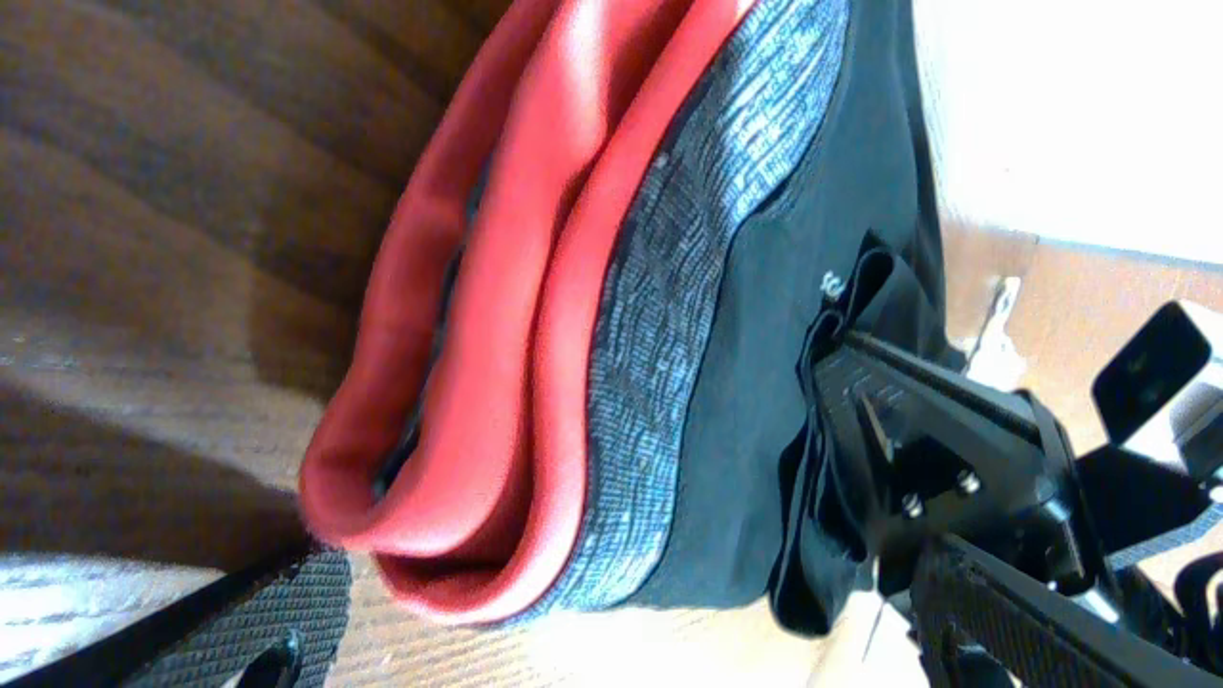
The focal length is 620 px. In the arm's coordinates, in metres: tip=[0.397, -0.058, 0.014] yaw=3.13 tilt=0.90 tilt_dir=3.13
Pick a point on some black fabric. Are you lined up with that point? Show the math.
Black fabric: pixel (855, 192)
Where the gripper would land if lowered vertically: (604, 561)
Offset right in the picture ~ 0.176 m
Offset up in the picture ~ 0.025 m
Picture right, in the arm's axes = (cos(yaw), sin(yaw)) = (cos(3.13), sin(3.13)) = (-1.000, 0.012)
Picture up, in the arm's axes = (-sin(yaw), cos(yaw)) = (-0.012, -1.000)
Move = offset right * picture right + offset up * picture up = 0.176 * (-1.000, 0.012) + 0.025 * (-0.012, -1.000) = (-0.176, -0.023) m
New position = tip + move = (0.397, -0.058) + (-0.176, -0.023) = (0.221, -0.081) m
Distance to move = sqrt((-0.176)**2 + (-0.023)**2) = 0.177 m
Lined up (within 0.02 m)? 0.177 >= 0.02, so no
